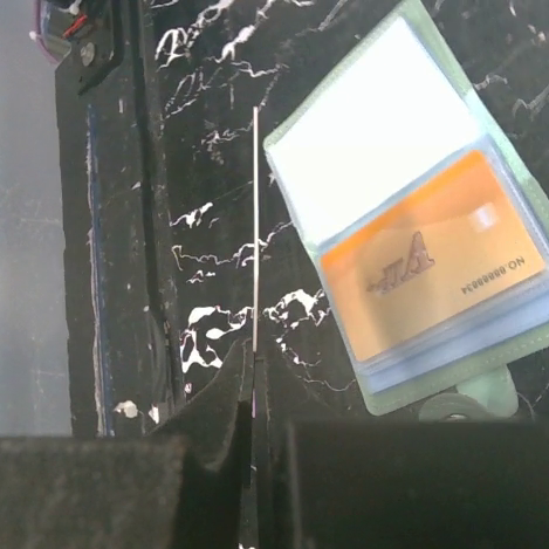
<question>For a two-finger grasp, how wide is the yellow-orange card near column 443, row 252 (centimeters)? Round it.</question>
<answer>5 cm</answer>
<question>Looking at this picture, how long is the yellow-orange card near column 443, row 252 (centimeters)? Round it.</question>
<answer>8 cm</answer>
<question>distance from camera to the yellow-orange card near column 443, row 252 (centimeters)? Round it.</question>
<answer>20 cm</answer>
